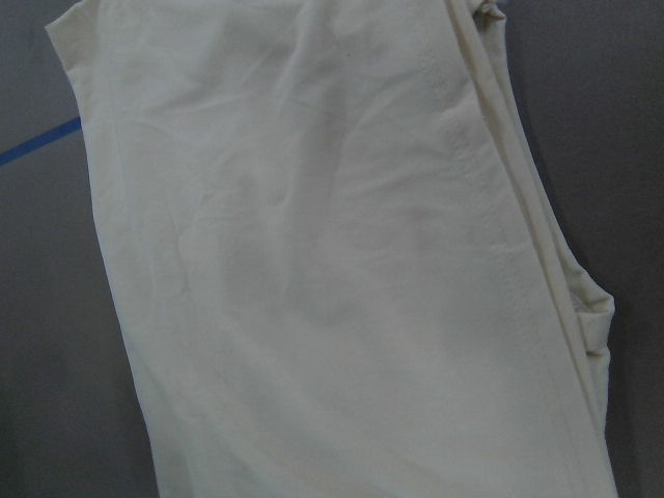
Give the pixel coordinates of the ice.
not visible
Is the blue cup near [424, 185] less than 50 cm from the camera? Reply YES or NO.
no blue cup visible
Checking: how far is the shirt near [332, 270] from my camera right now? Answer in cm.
28.2 cm
